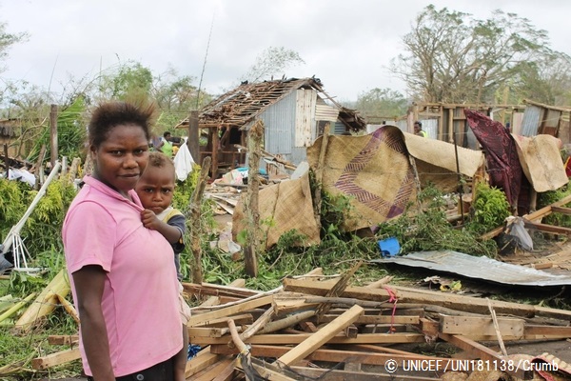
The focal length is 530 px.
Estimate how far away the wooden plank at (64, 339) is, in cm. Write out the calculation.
Endpoints: (47, 340), (78, 339)
Physical size ≈ 22.0 cm
Size in pixels = √((78 - 47)² + (340 - 339)²) = 31 px
Depth = focal length × physical size / size in pixels = 530 × 22.0 / 31 = 376.1 cm
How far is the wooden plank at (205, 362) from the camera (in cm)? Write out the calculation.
Endpoints: (186, 377), (220, 356)
Physical size ≈ 27.1 cm
Size in pixels = √((220 - 186)² + (377 - 356)²) = 40 px
Depth = focal length × physical size / size in pixels = 530 × 27.1 / 40 = 359.1 cm
